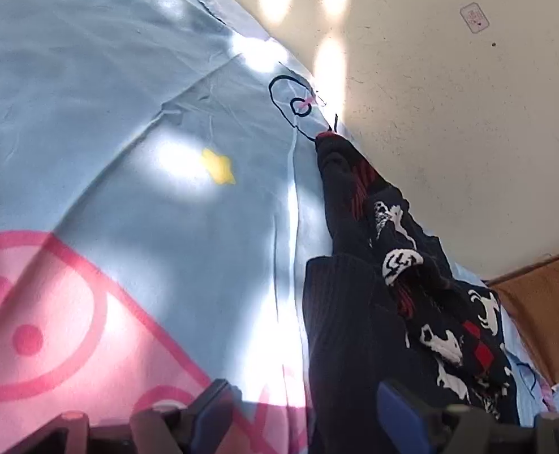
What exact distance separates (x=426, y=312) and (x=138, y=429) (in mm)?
286

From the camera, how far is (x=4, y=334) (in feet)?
0.36

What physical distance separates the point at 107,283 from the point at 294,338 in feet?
0.35

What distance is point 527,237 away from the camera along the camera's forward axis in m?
0.55

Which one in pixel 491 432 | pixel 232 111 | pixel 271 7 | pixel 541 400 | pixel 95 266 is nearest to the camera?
pixel 491 432

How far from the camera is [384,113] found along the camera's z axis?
493mm

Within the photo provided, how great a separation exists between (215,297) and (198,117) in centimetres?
12.3

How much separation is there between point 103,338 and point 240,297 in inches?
3.13

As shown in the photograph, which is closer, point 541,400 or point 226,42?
point 226,42

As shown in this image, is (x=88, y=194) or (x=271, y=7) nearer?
(x=88, y=194)

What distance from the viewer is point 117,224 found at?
169mm

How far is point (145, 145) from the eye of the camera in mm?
208

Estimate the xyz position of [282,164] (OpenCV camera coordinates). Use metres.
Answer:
(0.002, -0.047, 0.315)

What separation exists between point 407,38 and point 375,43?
0.04m

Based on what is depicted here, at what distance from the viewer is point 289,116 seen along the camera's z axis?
1.265 feet

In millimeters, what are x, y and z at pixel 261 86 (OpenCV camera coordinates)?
(-18, -129, 374)

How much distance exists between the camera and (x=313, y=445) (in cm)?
17.8

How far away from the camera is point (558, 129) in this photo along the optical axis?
17.62 inches

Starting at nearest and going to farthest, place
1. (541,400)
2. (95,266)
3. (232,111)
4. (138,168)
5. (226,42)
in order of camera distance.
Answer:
(95,266) → (138,168) → (232,111) → (226,42) → (541,400)

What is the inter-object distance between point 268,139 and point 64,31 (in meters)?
0.17

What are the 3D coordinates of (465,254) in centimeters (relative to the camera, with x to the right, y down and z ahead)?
(27.7, 3.5, 58.6)

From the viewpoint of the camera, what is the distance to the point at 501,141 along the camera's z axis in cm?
47.7

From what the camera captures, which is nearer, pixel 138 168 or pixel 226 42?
pixel 138 168
